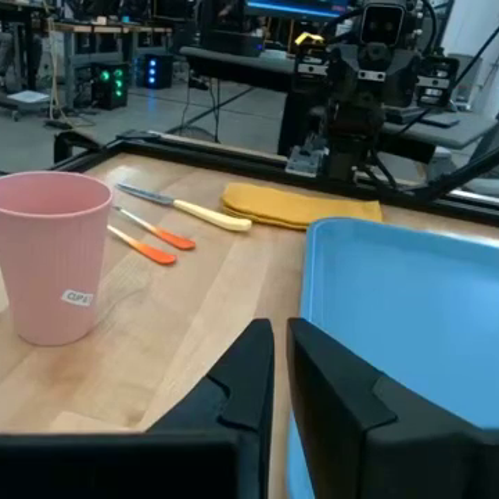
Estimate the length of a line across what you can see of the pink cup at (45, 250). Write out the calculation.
Physical size ≈ 12.4 cm
Opposite edges: (45, 172), (45, 344)
Size in pixels = 344 - 172 = 172 px
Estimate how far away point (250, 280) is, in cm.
44.5
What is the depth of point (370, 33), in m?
0.53
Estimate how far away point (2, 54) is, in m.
3.81
